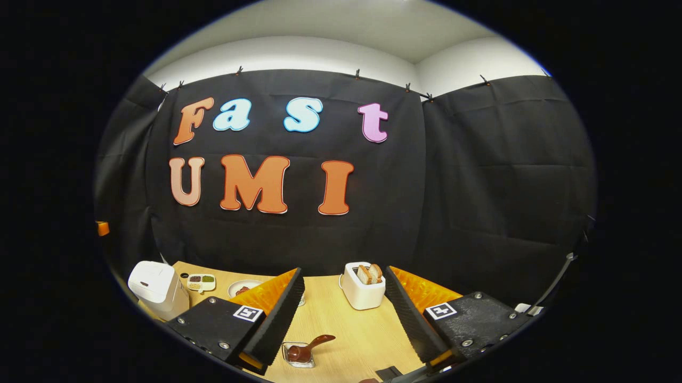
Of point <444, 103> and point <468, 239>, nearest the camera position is point <468, 239>.
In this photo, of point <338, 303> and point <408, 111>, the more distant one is point <408, 111>.
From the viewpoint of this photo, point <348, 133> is 88.2 cm away.
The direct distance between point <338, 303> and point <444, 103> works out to 148.6 cm.
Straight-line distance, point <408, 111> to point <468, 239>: 99.6 cm.
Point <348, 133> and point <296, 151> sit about 30.3 cm from each other.
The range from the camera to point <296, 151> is 81.6 cm.
